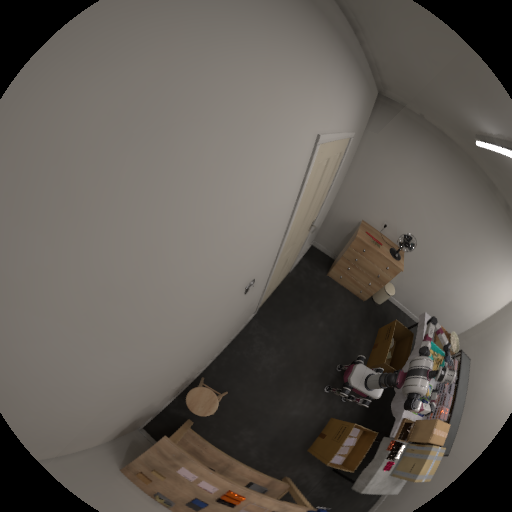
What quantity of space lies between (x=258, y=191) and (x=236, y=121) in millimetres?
254

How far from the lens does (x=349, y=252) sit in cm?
218.8

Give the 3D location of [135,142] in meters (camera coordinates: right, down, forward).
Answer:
(-0.157, -0.148, 0.165)

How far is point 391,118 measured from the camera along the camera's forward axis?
116.8cm

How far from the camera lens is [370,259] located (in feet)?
6.62

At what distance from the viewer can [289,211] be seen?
0.90 m

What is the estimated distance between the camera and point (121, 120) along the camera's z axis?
0.423 feet

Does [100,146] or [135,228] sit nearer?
[100,146]

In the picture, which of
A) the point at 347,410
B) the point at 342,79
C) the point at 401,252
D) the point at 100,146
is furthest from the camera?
the point at 401,252

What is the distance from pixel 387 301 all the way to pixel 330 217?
1.84 metres

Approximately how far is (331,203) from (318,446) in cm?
310.5

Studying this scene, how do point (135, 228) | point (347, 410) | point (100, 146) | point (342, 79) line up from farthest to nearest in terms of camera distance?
point (347, 410) → point (342, 79) → point (135, 228) → point (100, 146)

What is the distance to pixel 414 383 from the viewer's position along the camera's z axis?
28.38 inches

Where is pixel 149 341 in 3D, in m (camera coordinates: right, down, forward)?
(-0.345, 0.277, 0.469)

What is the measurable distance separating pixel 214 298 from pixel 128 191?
60.2 cm

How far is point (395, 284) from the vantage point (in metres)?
2.35

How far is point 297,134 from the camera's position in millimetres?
481

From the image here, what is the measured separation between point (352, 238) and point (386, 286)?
98.3 centimetres

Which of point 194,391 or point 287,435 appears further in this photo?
point 287,435

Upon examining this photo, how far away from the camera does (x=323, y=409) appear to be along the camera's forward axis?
1.51m

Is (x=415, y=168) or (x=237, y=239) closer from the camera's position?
(x=237, y=239)

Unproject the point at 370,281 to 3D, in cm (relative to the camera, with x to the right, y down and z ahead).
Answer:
(162.4, 36.2, 219.5)

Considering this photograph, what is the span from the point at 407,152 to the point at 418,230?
40.08 inches
